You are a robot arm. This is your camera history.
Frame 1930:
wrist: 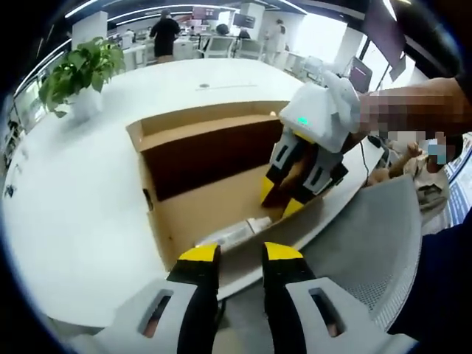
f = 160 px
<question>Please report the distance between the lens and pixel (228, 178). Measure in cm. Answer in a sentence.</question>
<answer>The z-distance from the camera to pixel (228, 178) is 28.1 centimetres.</answer>
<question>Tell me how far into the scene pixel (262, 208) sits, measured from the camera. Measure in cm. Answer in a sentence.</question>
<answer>Along the camera's viewing axis, pixel (262, 208) is 25.7 centimetres out.</answer>
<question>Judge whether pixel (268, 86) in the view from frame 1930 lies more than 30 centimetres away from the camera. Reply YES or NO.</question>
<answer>YES.</answer>
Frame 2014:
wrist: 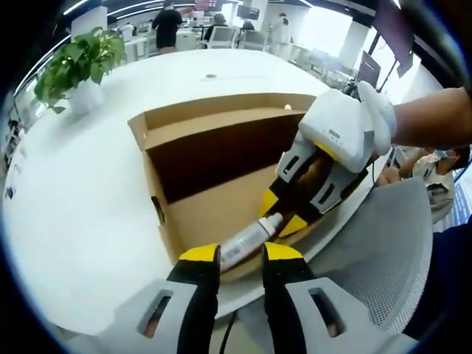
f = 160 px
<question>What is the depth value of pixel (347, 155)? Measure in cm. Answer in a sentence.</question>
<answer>In this image, the depth of pixel (347, 155) is roughly 9.6 centimetres.</answer>
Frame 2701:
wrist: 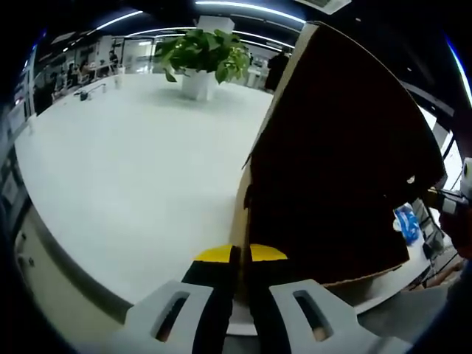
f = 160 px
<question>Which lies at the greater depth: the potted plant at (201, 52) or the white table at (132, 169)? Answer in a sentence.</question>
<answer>Between the white table at (132, 169) and the potted plant at (201, 52), the one that lies farther from the camera is the potted plant.</answer>
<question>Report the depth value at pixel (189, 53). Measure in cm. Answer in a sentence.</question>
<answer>In this image, the depth of pixel (189, 53) is roughly 36.6 centimetres.</answer>
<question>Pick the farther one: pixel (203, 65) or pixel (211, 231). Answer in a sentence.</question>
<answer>When pixel (203, 65) and pixel (211, 231) are compared by camera distance, the farther is pixel (203, 65).</answer>
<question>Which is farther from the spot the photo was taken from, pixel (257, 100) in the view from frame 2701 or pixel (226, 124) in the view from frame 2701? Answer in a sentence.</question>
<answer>Of pixel (257, 100) in the view from frame 2701 and pixel (226, 124) in the view from frame 2701, the one with the larger depth is pixel (257, 100) in the view from frame 2701.</answer>
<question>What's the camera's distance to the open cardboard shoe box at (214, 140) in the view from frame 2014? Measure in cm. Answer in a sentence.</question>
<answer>The estimated depth of the open cardboard shoe box at (214, 140) in the view from frame 2014 from the camera is 20.1 centimetres.</answer>
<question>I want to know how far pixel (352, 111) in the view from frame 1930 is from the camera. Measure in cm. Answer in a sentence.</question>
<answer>Along the camera's viewing axis, pixel (352, 111) in the view from frame 1930 is 9.9 centimetres out.</answer>
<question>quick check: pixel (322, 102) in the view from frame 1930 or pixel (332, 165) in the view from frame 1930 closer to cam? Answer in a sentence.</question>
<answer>Between pixel (322, 102) in the view from frame 1930 and pixel (332, 165) in the view from frame 1930, the one more in the foreground is pixel (322, 102) in the view from frame 1930.</answer>
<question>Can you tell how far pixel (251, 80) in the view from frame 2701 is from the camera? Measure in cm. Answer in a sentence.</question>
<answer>The distance from the camera to pixel (251, 80) in the view from frame 2701 comes out to 290.5 centimetres.</answer>
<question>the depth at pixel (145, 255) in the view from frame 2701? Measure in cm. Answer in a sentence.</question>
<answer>Pixel (145, 255) in the view from frame 2701 is at a depth of 14.2 centimetres.</answer>
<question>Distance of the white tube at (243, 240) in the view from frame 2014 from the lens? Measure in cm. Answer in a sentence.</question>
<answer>The camera is separated from the white tube at (243, 240) in the view from frame 2014 by 17.4 centimetres.</answer>
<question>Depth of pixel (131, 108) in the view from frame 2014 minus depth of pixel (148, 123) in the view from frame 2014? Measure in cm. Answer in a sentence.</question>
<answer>Compared with pixel (148, 123) in the view from frame 2014, pixel (131, 108) in the view from frame 2014 is farther from the lens by 6.8 centimetres.</answer>
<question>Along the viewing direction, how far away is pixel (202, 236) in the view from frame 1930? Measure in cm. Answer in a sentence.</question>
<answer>The camera sees pixel (202, 236) in the view from frame 1930 at a depth of 21.0 centimetres.</answer>
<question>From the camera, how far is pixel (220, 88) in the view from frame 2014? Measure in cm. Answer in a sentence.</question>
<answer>The camera depth at pixel (220, 88) in the view from frame 2014 is 43.1 centimetres.</answer>
